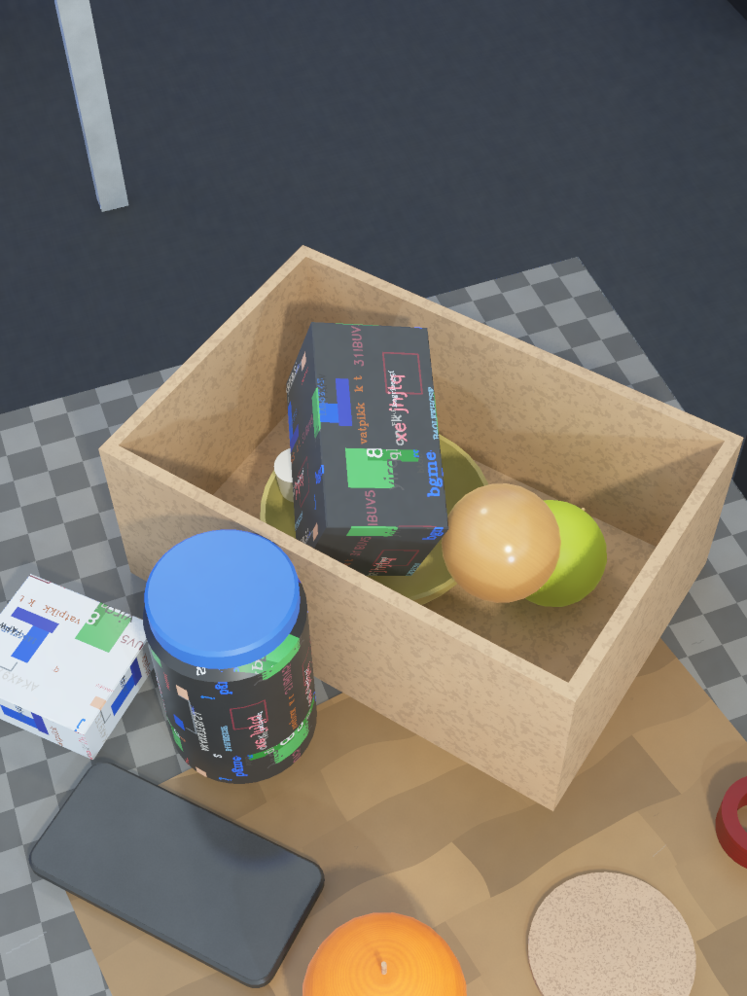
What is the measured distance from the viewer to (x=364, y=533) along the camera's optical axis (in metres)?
0.755

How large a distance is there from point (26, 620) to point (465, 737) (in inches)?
10.45

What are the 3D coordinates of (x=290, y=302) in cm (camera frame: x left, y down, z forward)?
(5.3, -12.4, 88.0)

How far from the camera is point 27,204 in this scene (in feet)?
6.778

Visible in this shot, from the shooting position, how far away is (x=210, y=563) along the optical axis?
27.79 inches

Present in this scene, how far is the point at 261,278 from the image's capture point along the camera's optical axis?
1.960 m

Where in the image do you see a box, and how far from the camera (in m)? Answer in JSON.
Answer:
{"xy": [366, 446], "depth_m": 0.766}

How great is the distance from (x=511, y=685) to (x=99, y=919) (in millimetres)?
252

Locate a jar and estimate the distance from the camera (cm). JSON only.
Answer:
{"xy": [231, 655], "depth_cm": 67.4}

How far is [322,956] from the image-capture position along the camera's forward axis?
657mm

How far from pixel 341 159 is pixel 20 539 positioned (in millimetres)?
1361

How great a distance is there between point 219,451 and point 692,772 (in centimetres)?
34.9

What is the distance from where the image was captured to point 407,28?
233.4 cm

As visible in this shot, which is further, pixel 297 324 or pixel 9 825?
pixel 297 324

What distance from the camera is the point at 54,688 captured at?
78.4 cm

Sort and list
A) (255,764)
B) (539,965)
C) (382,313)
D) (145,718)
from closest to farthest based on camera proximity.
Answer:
(539,965) → (255,764) → (145,718) → (382,313)

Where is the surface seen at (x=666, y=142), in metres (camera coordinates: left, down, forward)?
(-0.452, -0.548, 2.137)

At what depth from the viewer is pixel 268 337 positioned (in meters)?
0.875

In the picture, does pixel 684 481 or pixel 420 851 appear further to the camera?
pixel 684 481
